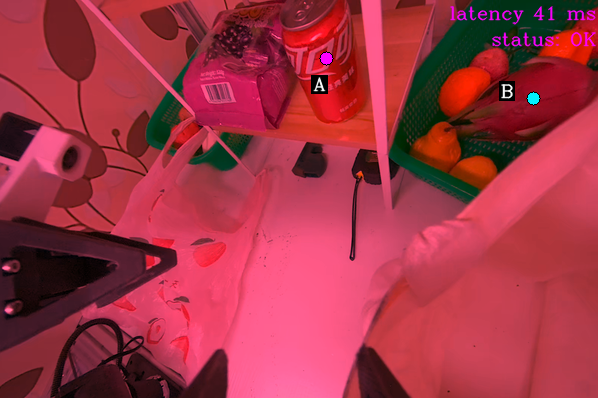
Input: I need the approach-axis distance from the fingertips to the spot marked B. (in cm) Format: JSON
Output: {"result_cm": 27.8}
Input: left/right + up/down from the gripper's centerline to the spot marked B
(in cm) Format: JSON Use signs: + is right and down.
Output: {"right_cm": 30.0, "down_cm": -7.2}
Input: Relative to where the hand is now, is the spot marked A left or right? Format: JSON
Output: {"result": "right"}
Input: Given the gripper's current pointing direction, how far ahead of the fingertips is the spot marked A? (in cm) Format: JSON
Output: {"result_cm": 20.4}
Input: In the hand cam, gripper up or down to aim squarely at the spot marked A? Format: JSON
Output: {"result": "up"}
